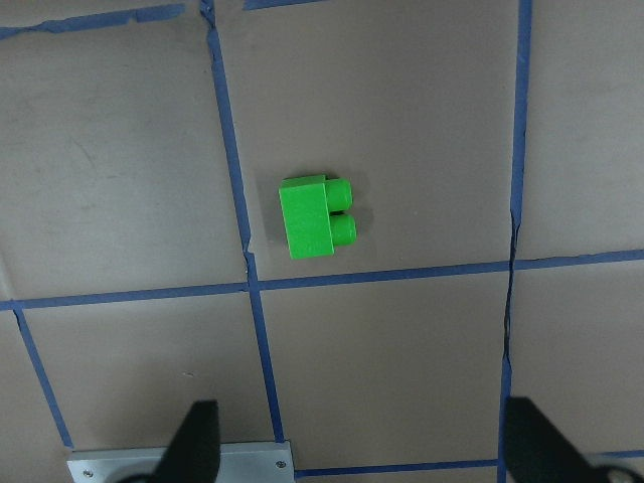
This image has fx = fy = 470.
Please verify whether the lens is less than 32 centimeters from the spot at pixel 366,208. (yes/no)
No.
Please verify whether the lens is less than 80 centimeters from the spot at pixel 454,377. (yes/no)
Yes.
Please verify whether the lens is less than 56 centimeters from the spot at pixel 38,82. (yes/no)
Yes.
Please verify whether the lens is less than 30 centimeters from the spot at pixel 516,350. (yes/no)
No.
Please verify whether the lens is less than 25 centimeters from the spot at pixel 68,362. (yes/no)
No.
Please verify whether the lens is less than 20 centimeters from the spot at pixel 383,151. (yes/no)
No.
